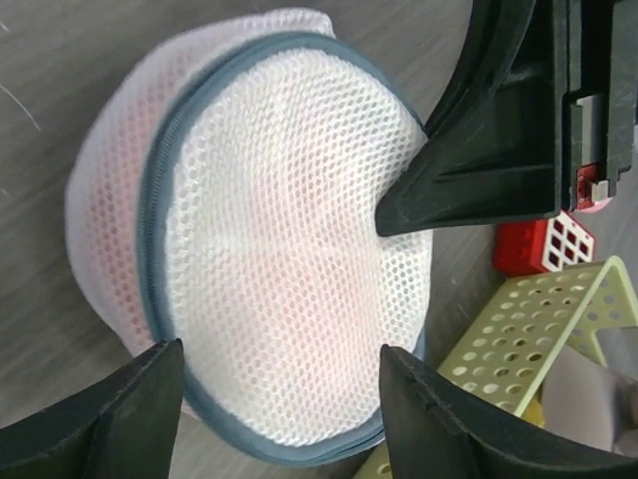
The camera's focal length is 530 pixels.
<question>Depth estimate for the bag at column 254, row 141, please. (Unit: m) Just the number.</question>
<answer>0.189</answer>
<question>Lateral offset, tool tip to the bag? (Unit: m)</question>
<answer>left by 0.009</answer>
